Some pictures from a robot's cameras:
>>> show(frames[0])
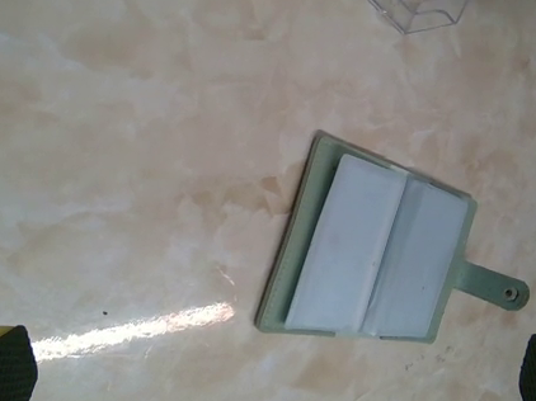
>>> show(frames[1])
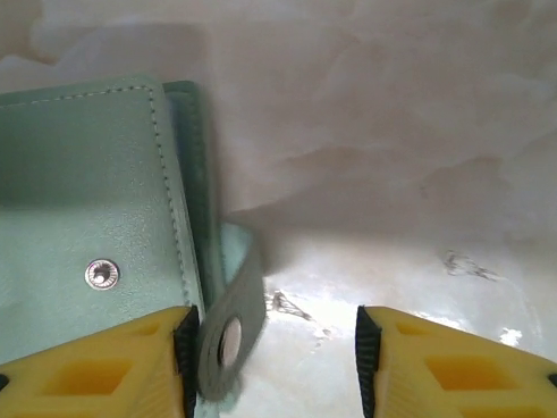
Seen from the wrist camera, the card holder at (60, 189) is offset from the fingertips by 55 millimeters left.
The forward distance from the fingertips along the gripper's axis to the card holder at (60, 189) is 30 millimeters.
